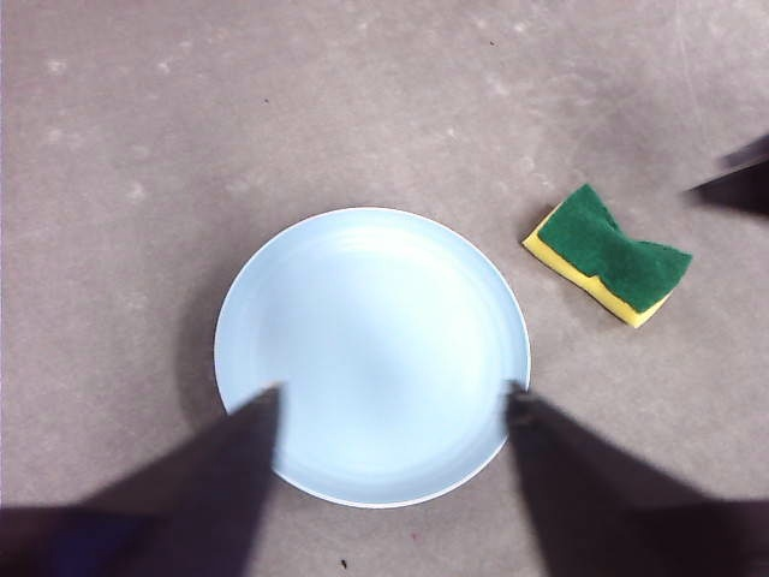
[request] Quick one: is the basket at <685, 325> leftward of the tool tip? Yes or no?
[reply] No basket in this image
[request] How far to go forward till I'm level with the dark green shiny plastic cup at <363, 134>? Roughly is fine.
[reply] Not in this picture
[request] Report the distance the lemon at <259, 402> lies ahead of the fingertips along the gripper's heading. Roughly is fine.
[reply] Not in view
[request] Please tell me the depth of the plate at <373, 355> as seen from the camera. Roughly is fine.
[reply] About 37 cm
